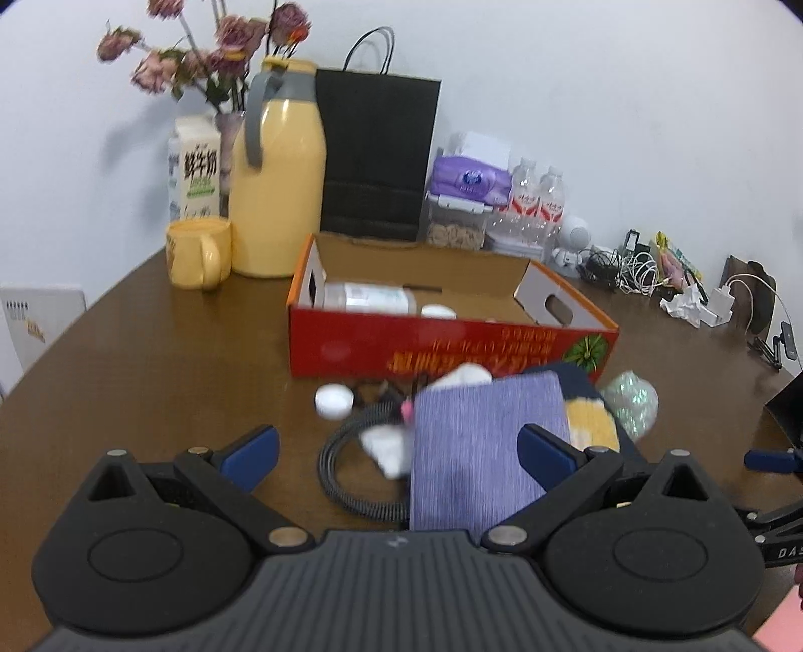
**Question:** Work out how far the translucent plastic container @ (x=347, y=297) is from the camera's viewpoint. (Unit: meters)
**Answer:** Approximately 0.322 m.

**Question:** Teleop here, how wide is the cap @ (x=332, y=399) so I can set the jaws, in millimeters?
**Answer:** I'd put it at 30 mm.

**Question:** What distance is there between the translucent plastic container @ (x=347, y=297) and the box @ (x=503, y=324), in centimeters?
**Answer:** I get 13.7 cm.

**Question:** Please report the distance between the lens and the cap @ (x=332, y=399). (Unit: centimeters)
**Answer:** About 28.7 cm from the camera.

